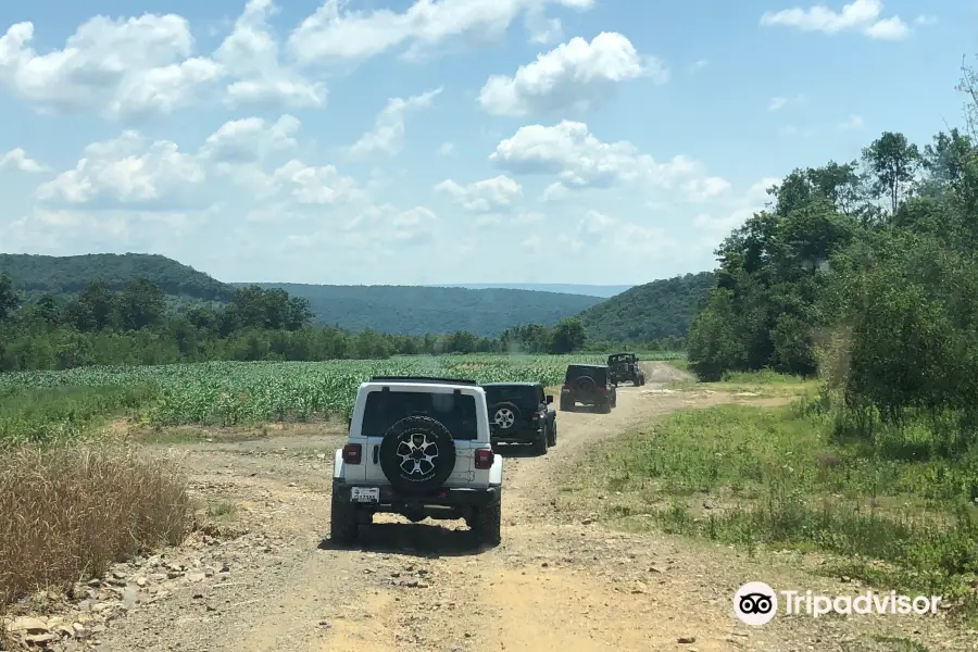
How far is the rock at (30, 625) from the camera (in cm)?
687.1
